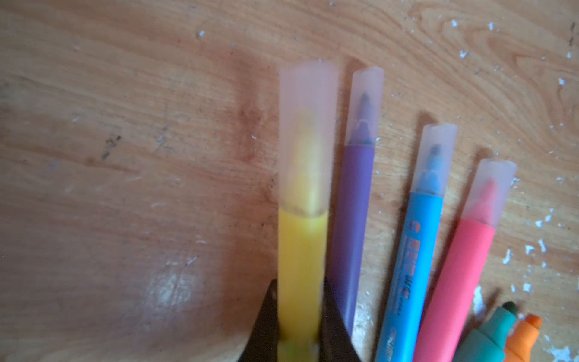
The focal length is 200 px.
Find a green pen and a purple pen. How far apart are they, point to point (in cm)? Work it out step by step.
Green pen: pixel (481, 347), depth ≈ 11.1 cm
Purple pen: pixel (344, 257), depth ≈ 9.5 cm
Gap in the image plane ≈ 9.5 cm
Depth gap = 11.1 - 9.5 = 1.6 cm
Distance = sqrt(gap in the image plane^2 + depth gap^2) = sqrt(9.5^2 + 1.6^2) = 9.6 cm
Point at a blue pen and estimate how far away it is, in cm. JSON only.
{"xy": [405, 304], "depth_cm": 10.0}
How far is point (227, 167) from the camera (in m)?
0.098
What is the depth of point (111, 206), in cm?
8.9
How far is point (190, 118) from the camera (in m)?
0.095
